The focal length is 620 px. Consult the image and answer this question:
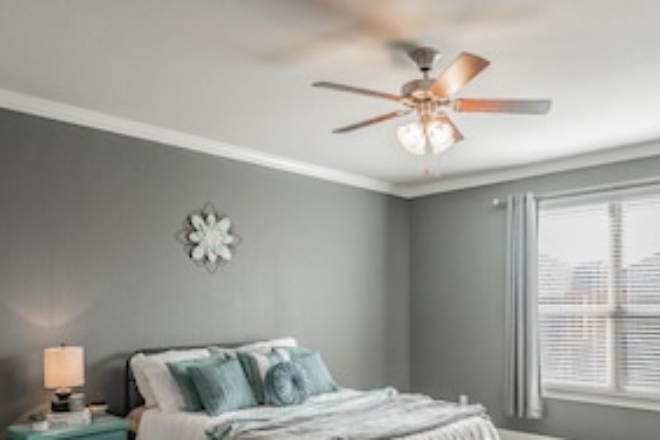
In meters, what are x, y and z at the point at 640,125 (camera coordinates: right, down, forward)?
(2.18, -0.63, 4.36)

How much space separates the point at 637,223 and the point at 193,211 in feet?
11.5

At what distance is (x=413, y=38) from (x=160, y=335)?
2759 millimetres

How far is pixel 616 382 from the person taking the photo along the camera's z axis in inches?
189

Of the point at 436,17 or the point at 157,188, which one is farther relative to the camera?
the point at 157,188

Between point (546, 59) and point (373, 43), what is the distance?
92cm

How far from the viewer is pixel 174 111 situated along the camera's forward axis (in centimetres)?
429

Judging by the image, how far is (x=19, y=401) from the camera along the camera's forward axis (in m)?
3.82

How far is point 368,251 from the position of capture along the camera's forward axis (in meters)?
6.14

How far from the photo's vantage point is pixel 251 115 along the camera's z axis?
4330 mm

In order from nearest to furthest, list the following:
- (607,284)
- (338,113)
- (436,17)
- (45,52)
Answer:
1. (436,17)
2. (45,52)
3. (338,113)
4. (607,284)

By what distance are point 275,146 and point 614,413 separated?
3.49 meters

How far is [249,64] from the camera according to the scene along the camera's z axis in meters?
3.47

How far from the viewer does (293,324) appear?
539 cm

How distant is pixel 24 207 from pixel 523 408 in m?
4.17

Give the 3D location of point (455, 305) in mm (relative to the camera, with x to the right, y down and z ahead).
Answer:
(1260, 880, 6020)

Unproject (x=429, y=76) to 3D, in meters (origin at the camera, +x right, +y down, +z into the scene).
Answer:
(0.52, -0.70, 3.28)

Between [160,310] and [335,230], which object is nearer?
[160,310]

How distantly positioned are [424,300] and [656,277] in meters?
2.28

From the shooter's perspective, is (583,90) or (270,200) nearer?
(583,90)

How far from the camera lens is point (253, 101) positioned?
4.05m

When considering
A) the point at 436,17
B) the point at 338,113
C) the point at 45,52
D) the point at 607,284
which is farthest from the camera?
the point at 607,284

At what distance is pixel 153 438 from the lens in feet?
12.0
